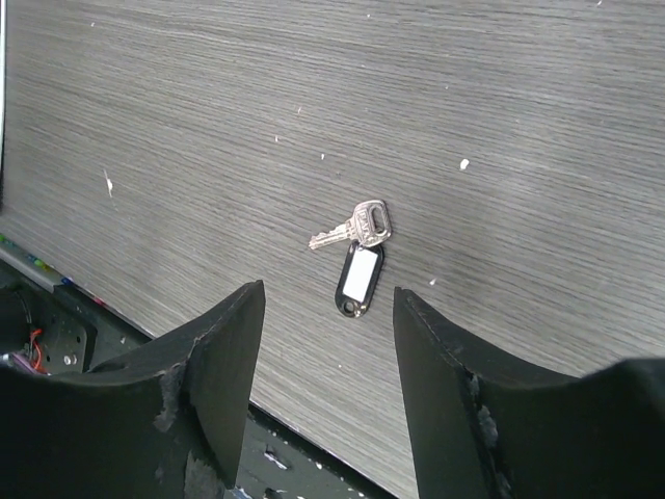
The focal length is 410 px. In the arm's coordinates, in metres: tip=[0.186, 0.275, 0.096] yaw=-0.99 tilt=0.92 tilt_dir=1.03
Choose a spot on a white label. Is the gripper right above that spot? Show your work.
White label: pixel (364, 262)
Spot straight below the gripper: (402, 273)
Error right in the picture ~ -0.021 m
Error up in the picture ~ 0.006 m
Picture right, in the arm's axes = (cos(yaw), sin(yaw)) = (cos(-0.99), sin(-0.99)) = (0.549, -0.836)
Picture up, in the arm's axes = (-sin(yaw), cos(yaw)) = (0.836, 0.549)
Move = error right * picture right + error up * picture up = -0.021 * (0.549, -0.836) + 0.006 * (0.836, 0.549) = (-0.007, 0.021) m
Goal = tip + move = (0.186, 0.275) + (-0.007, 0.021) = (0.179, 0.296) m
Length of the move = sqrt((-0.007)**2 + 0.021**2) = 0.022 m
Lined up (within 0.02 m)? 0.022 >= 0.02, so no
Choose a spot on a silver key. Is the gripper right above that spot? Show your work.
Silver key: pixel (358, 229)
Spot straight below the gripper: (402, 273)
Error right in the picture ~ -0.025 m
Error up in the picture ~ 0.024 m
Picture right, in the arm's axes = (cos(yaw), sin(yaw)) = (cos(-0.99), sin(-0.99)) = (0.549, -0.836)
Picture up, in the arm's axes = (-sin(yaw), cos(yaw)) = (0.836, 0.549)
Move = error right * picture right + error up * picture up = -0.025 * (0.549, -0.836) + 0.024 * (0.836, 0.549) = (0.006, 0.034) m
Goal = tip + move = (0.186, 0.275) + (0.006, 0.034) = (0.192, 0.309) m
Length of the move = sqrt(0.006**2 + 0.034**2) = 0.035 m
Lined up (within 0.02 m)? 0.035 >= 0.02, so no
